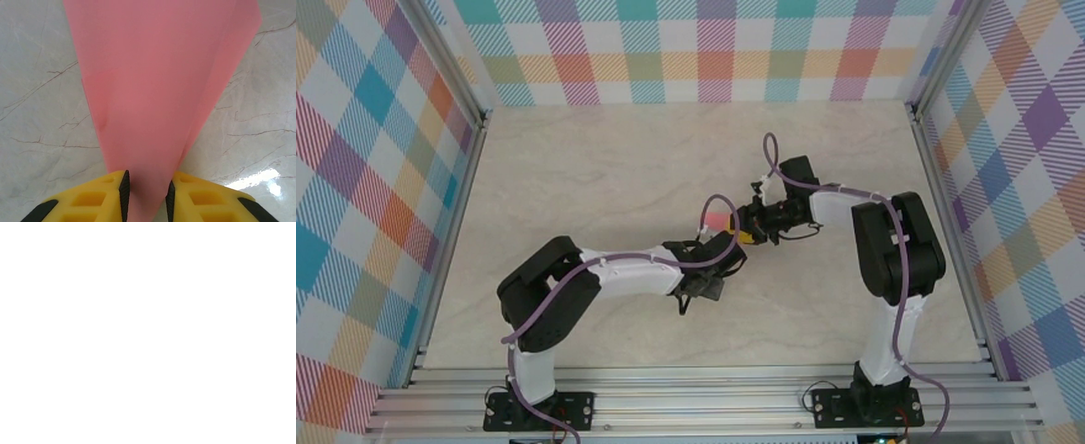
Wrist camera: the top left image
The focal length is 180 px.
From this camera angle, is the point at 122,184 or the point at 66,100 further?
the point at 66,100

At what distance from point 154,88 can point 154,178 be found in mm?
46

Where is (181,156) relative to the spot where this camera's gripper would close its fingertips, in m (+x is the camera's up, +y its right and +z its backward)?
(0.012, 0.018, -0.002)

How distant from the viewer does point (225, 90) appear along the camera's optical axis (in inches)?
3.67

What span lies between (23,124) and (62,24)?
5.9cm

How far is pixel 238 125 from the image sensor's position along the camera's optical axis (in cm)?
9.3

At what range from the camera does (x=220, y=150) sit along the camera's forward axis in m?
0.094

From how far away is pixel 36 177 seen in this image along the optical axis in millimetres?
99

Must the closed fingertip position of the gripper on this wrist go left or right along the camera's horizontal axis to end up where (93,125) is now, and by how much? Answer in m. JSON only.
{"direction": "left", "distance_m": 0.029}

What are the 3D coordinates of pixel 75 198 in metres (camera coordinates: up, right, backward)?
(-0.032, -0.025, -0.066)

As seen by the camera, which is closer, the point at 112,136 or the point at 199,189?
the point at 199,189

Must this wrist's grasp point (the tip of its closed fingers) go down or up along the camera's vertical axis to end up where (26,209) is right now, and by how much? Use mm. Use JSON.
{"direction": "down", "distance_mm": 19}

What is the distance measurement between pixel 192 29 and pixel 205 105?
3.9 centimetres

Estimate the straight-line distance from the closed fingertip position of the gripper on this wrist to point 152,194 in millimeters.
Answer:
8

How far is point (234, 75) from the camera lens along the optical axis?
0.093 meters

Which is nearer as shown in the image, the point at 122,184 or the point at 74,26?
the point at 122,184

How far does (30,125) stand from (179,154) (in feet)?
0.270

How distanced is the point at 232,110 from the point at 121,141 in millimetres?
60

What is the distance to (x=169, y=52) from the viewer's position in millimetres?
93

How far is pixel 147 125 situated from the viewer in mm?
94

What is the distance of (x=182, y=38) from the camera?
0.092 metres

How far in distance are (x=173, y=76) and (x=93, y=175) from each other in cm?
6.7

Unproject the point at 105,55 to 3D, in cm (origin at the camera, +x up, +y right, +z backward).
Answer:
(3.0, -2.1, -9.6)

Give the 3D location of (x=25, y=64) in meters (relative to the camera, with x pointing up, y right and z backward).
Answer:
(0.026, -0.066, -0.100)

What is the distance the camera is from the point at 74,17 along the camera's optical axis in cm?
9.8
